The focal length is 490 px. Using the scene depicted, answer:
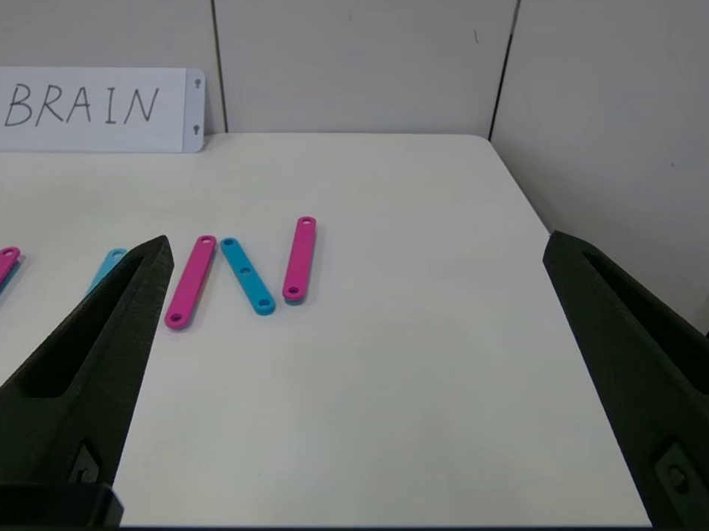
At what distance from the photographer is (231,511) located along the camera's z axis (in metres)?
0.268

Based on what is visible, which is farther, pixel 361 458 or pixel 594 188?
pixel 594 188

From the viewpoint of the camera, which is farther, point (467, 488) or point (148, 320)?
point (467, 488)

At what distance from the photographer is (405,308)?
1.374 feet

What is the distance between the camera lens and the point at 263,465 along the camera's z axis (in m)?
0.292

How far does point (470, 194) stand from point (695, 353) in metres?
0.517

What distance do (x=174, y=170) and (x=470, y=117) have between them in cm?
43.0

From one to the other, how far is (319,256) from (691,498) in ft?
1.343

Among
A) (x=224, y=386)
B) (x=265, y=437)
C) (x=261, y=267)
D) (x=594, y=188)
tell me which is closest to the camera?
(x=265, y=437)

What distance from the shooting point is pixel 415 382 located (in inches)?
13.87

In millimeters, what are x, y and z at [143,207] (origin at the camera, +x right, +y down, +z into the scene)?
(-241, -66, 539)

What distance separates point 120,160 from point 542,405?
1.910ft

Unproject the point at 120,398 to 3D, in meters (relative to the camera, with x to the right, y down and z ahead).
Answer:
(-0.045, 0.026, 0.090)

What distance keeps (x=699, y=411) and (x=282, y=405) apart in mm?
283

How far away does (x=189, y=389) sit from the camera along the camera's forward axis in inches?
13.30

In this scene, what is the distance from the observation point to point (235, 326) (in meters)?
0.393

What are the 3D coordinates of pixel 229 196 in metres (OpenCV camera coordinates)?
(-0.147, -0.081, 0.565)

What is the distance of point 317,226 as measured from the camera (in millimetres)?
518

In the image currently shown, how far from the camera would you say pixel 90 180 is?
58.4 cm

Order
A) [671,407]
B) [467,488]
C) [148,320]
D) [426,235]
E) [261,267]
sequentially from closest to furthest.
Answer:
[671,407] → [148,320] → [467,488] → [261,267] → [426,235]

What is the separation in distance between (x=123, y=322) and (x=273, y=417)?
0.810 feet

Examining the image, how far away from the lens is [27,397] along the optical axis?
0.247ft

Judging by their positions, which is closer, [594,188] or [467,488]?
[467,488]
